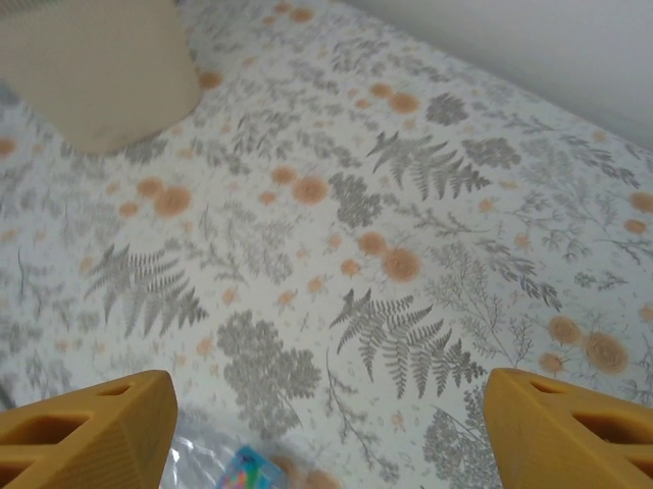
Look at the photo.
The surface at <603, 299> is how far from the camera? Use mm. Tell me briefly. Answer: Somewhere near 417 millimeters.
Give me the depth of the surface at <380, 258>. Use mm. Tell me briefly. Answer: Somewhere near 452 millimeters.
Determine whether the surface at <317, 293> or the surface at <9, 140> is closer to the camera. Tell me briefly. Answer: That's the surface at <317, 293>.
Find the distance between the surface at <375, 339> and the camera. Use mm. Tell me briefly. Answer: 409 millimeters, roughly.
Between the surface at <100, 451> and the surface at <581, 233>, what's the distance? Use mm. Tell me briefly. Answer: Approximately 510 millimeters.
